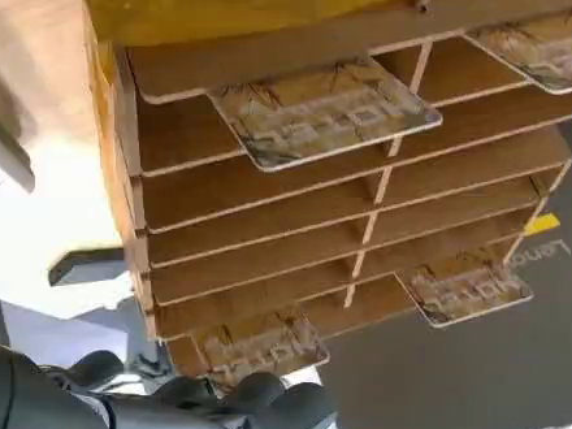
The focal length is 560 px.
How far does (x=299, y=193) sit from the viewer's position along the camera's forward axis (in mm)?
215

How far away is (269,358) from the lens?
0.247 meters

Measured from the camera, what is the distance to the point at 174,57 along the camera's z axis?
0.542 feet

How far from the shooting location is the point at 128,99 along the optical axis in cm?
15.8

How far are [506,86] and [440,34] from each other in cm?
4.5

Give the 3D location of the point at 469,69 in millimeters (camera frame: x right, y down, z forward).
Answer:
(65, -52, 221)

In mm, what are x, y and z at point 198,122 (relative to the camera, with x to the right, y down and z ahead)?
(-30, -31, 189)

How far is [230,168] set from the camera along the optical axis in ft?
0.703

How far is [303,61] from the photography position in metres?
0.173

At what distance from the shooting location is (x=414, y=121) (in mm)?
157

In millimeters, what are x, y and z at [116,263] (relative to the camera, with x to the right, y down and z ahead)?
(-154, 44, 494)

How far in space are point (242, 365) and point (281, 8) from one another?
0.481 ft

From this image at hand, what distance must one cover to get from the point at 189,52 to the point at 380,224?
13.1cm

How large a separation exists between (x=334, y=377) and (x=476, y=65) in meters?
0.265

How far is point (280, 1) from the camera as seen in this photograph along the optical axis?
17.7cm

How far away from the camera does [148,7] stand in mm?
164
